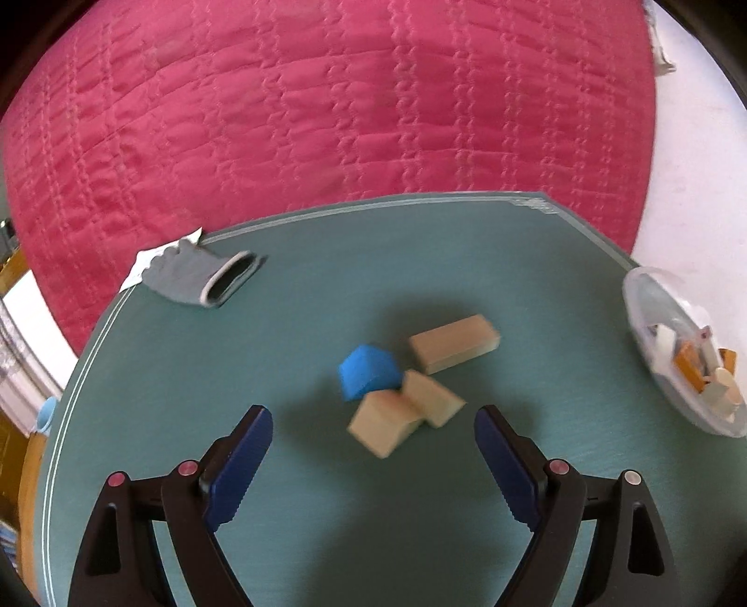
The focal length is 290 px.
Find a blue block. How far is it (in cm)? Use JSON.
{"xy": [368, 370], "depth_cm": 17.5}
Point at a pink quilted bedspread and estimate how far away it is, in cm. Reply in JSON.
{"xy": [326, 102], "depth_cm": 33.1}
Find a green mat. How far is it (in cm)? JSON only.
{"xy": [290, 354], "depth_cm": 21.2}
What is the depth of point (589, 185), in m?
0.473
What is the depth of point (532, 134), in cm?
39.9
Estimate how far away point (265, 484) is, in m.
0.139
